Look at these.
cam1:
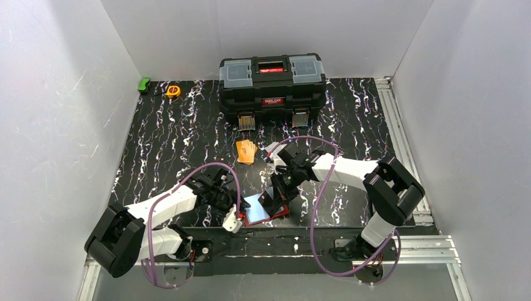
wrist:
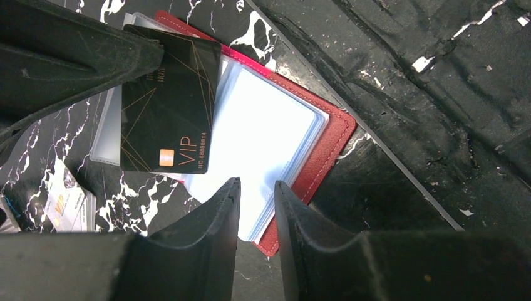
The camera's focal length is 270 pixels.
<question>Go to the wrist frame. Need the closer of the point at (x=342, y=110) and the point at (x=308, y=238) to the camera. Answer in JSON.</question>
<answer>{"answer": "point at (x=308, y=238)"}</answer>
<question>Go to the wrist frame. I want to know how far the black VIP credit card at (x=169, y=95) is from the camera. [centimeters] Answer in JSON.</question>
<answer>{"answer_cm": 16.1}</answer>
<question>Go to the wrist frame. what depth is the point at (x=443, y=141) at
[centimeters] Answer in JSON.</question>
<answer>{"answer_cm": 13.5}</answer>
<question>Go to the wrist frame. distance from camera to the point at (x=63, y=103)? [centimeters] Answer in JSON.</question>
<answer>{"answer_cm": 13.5}</answer>
